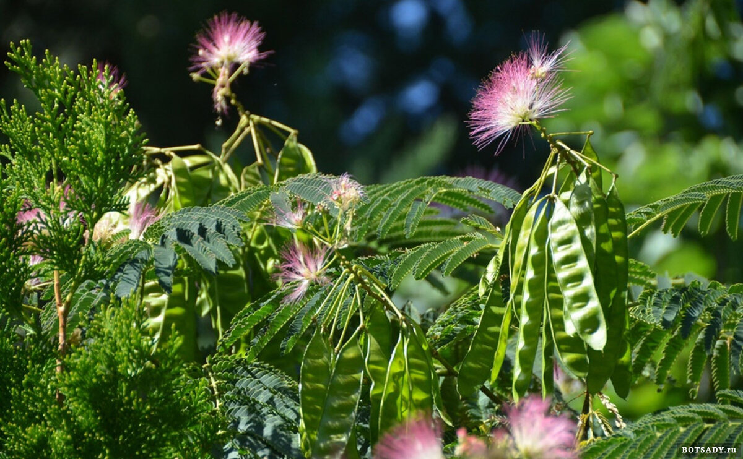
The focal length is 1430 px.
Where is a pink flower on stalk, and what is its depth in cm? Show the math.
Pixel: (516, 96)
Opposite edges: (473, 138), (562, 49)
Span in the image = √((562 − 473)² + (138 − 49)²) = 126 px
True span ≈ 7.7 cm
Depth = focal length × true span ÷ span in the image = 1430 × 7.7 ÷ 126 = 87.4 cm
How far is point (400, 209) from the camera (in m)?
0.993
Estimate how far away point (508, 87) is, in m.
0.867
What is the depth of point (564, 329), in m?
0.805
